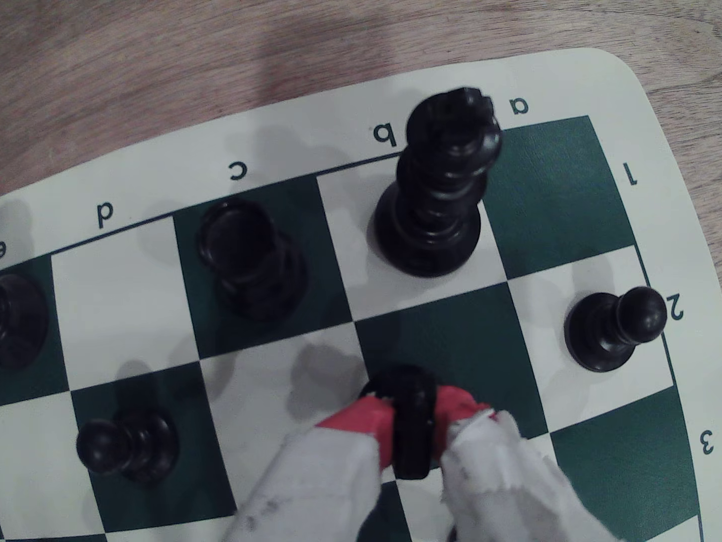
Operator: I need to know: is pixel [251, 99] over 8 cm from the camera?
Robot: Yes
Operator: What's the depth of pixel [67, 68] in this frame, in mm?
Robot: Looks like 161 mm.
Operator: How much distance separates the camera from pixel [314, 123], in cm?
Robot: Around 15.3 cm.
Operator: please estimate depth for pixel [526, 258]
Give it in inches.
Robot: I'd estimate 5.7 in.
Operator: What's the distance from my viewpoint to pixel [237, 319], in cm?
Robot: Around 14.2 cm.
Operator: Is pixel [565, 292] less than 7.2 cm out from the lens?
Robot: No
